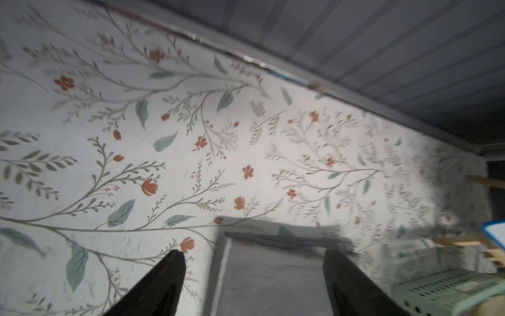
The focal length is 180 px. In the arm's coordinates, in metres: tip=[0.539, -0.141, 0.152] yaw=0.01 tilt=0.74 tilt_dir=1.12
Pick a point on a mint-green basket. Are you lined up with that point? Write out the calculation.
Mint-green basket: pixel (446, 293)
Spot straight below the gripper: (211, 221)
Offset right in the picture ~ 0.368 m
Offset up in the picture ~ -0.119 m
Picture right, in the arm's axes = (cos(yaw), sin(yaw)) = (cos(0.01), sin(0.01)) = (1.000, 0.010)
Picture up, in the arm's axes = (-sin(yaw), cos(yaw)) = (-0.010, 1.000)
Move = offset right * picture right + offset up * picture up = 0.368 * (1.000, 0.010) + (-0.119) * (-0.010, 1.000) = (0.369, -0.115) m
New position = tip + move = (0.539, -0.141) + (0.369, -0.115) = (0.908, -0.256) m
Distance to move = sqrt(0.369**2 + (-0.115)**2) = 0.387 m
Lined up (within 0.02 m)? 0.387 >= 0.02, so no
